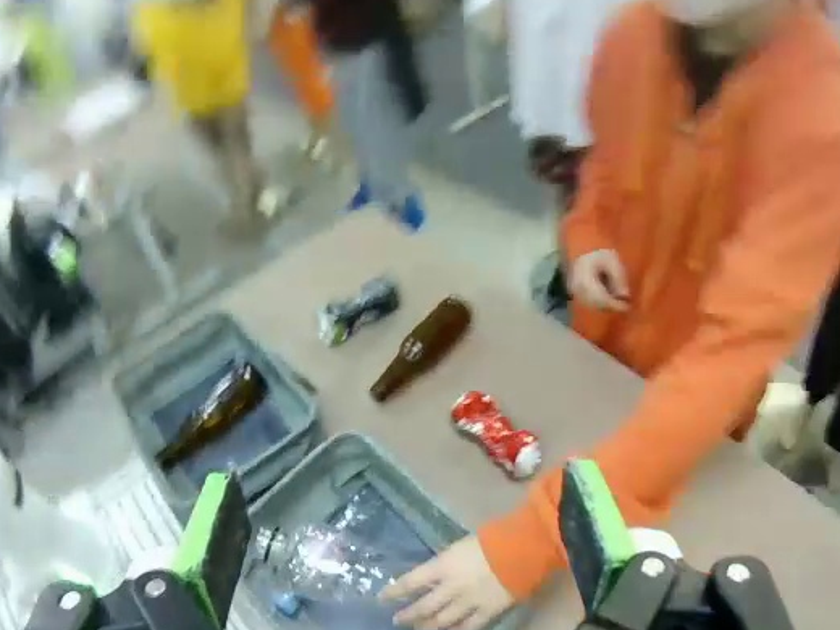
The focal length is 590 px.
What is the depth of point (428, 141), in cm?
286.4
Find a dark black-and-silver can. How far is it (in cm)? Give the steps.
Pixel: (359, 309)
Endpoints: (319, 333), (396, 286)
Size in the image = √((396 − 319)² + (333 − 286)²) = 90 px
Real size ≈ 13.8 cm
Depth = focal length × real size / size in the image = 590 × 13.8 / 90 = 90.5 cm
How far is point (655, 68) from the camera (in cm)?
57.2
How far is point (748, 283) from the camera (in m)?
0.488
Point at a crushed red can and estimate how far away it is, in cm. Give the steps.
Pixel: (498, 433)
Endpoints: (459, 399), (535, 468)
Size in the image = √((535 − 459)² + (468 − 399)²) = 103 px
Real size ≈ 12.8 cm
Depth = focal length × real size / size in the image = 590 × 12.8 / 103 = 73.3 cm
